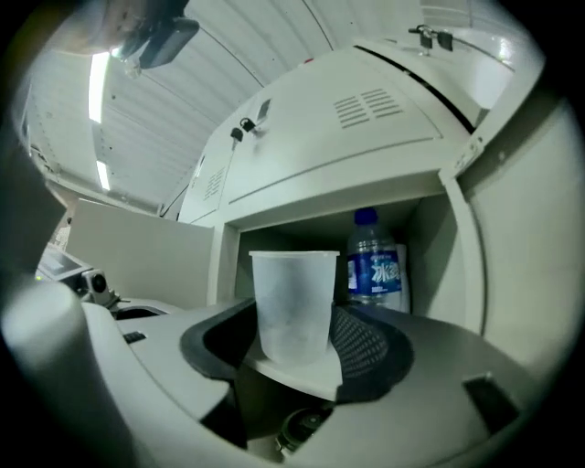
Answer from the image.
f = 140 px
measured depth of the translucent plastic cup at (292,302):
2.9 inches.
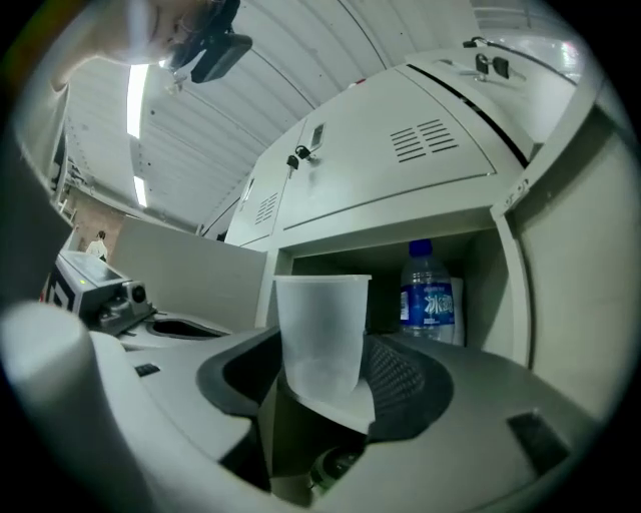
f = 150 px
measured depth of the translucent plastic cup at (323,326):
2.9 inches.
